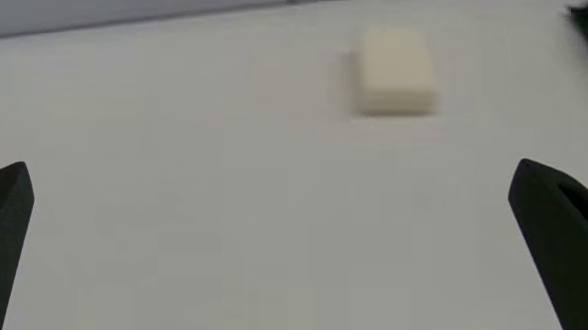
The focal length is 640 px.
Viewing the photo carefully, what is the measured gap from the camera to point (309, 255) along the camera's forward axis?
0.427 m

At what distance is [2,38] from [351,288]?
41.2 centimetres

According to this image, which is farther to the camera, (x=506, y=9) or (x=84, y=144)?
(x=506, y=9)

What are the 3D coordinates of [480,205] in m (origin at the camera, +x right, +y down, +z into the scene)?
(0.129, 0.029, 0.461)

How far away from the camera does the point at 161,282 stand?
0.407 metres

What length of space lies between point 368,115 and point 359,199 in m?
0.090

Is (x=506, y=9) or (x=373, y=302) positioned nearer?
(x=373, y=302)

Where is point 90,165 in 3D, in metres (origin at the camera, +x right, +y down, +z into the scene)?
(-0.156, 0.000, 0.478)

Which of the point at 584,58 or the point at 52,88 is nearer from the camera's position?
the point at 52,88

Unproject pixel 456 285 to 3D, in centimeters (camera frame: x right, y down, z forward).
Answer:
(10.2, 7.8, 41.4)

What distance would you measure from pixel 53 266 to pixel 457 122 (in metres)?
0.324

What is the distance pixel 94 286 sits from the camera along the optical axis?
1.320ft

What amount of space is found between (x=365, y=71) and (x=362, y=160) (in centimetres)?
7.6

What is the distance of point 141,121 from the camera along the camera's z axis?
0.514 m

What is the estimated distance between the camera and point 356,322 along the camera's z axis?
393 millimetres

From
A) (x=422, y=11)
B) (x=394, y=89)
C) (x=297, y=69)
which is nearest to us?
(x=394, y=89)

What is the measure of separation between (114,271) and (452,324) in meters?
0.217

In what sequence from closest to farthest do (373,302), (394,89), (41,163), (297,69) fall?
(373,302)
(41,163)
(394,89)
(297,69)

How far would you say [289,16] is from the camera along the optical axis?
619 mm

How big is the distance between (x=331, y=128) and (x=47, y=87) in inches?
9.70

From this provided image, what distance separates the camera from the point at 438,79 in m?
0.557

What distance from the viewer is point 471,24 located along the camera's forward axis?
614mm

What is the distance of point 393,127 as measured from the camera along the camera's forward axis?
1.689 ft
